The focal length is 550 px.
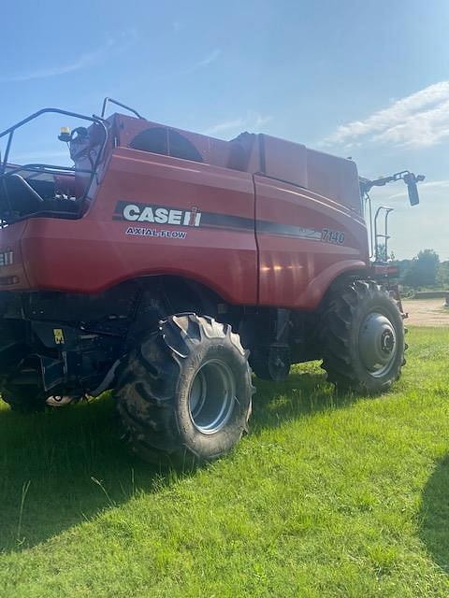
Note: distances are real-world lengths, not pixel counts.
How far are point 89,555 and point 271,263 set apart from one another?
3184 mm

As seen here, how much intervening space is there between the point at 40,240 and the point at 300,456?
101 inches

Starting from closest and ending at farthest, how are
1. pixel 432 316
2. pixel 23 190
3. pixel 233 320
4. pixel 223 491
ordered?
1. pixel 223 491
2. pixel 23 190
3. pixel 233 320
4. pixel 432 316

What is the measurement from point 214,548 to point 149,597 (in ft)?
1.61

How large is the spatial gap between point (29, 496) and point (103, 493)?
0.50 m

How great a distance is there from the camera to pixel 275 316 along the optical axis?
19.3ft

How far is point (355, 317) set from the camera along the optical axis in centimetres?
626

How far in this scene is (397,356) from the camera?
271 inches

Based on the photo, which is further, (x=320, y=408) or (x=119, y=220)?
(x=320, y=408)

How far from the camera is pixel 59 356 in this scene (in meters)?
4.25

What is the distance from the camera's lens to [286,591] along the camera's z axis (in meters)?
2.59

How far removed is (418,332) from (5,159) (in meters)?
12.6

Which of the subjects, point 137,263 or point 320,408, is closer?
point 137,263

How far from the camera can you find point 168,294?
194 inches

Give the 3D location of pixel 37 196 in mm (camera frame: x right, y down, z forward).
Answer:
(-1416, -777, 4141)

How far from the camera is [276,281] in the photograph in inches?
213

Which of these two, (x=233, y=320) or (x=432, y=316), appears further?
(x=432, y=316)

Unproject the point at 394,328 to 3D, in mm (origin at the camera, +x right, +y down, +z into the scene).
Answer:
(2148, 373, 6906)

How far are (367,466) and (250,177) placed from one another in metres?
2.80

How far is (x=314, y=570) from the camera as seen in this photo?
275 cm

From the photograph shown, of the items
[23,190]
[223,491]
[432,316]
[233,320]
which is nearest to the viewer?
[223,491]

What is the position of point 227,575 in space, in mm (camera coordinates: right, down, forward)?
(16, 1384, 2732)

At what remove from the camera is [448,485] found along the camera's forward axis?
3.78 m
